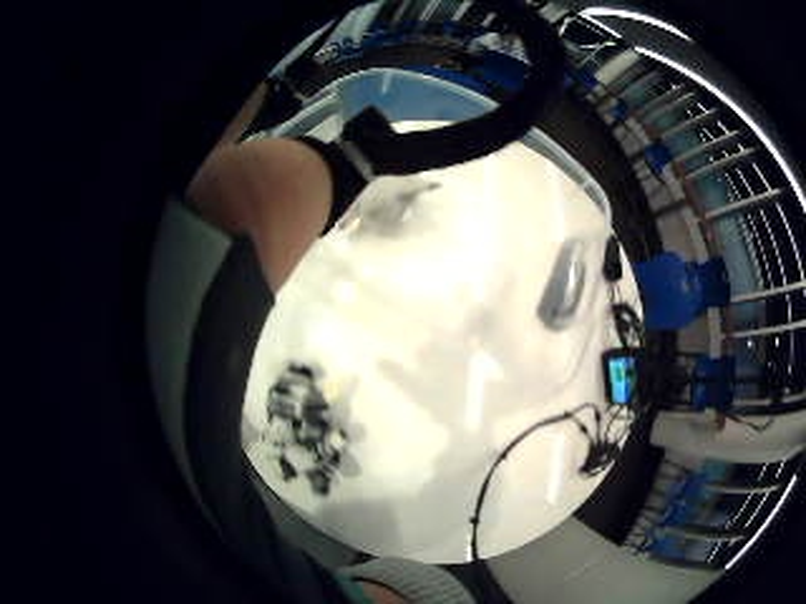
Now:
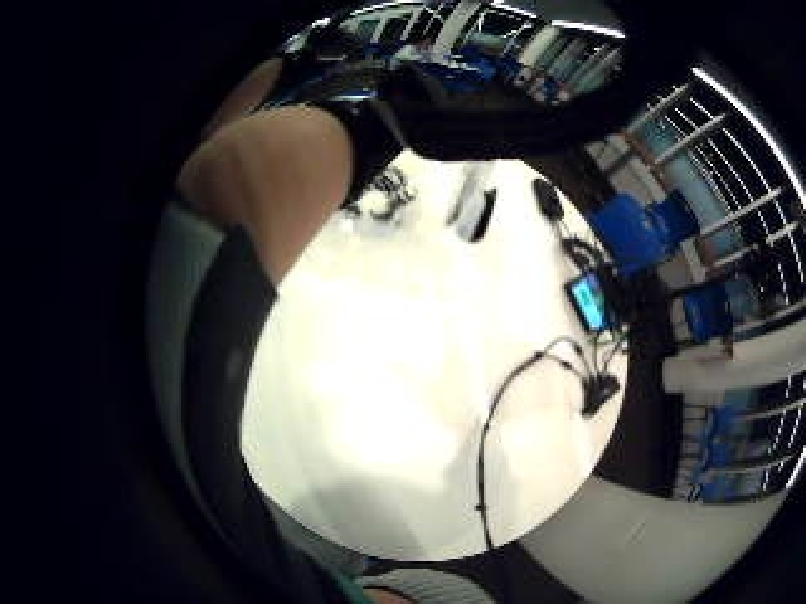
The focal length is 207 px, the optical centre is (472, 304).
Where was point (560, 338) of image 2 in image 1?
[587, 404]
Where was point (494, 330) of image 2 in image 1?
[535, 394]
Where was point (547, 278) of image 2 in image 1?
[590, 341]
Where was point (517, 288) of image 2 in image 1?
[563, 350]
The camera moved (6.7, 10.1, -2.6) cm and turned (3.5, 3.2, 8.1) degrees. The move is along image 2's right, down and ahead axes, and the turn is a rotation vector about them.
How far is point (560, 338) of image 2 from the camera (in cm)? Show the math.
Match in image 1: (587, 404)
Lens distortion: too large to triangulate
Estimated depth ≈ 34.3 cm
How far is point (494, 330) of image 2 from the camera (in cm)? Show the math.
Match in image 1: (535, 394)
Lens distortion: too large to triangulate
Estimated depth ≈ 30.9 cm
